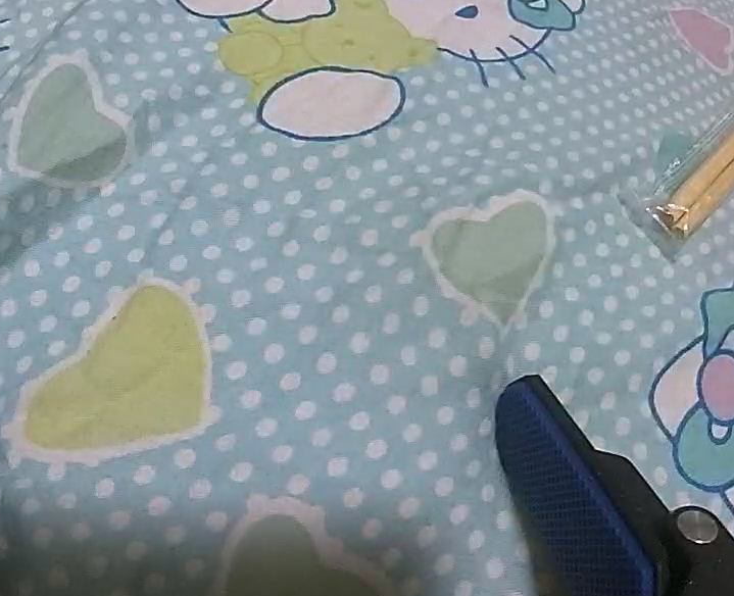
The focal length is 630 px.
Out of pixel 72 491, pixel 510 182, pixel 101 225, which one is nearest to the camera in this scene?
pixel 72 491

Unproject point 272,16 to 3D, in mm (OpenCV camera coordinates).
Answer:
(-23, -75, 155)

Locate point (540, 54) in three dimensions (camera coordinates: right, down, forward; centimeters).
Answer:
(5.2, -6.6, 16.5)

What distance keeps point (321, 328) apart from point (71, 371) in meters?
0.045

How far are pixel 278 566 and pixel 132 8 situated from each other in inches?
5.58

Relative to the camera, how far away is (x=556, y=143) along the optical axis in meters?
0.148

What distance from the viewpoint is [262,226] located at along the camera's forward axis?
0.402 ft

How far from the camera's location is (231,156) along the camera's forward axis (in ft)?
0.425

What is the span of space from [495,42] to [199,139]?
0.089 metres

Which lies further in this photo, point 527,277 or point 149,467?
point 527,277

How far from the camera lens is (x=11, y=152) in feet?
0.394

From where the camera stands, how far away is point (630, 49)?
17.6cm

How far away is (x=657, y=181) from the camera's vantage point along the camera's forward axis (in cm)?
14.9

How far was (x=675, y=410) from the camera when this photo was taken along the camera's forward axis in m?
0.119

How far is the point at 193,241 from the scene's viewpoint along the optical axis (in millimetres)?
118

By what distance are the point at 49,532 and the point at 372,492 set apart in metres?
0.053

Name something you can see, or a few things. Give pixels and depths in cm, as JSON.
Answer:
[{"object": "blue Hello Kitty cloth", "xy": [229, 186], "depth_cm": 12.6}]
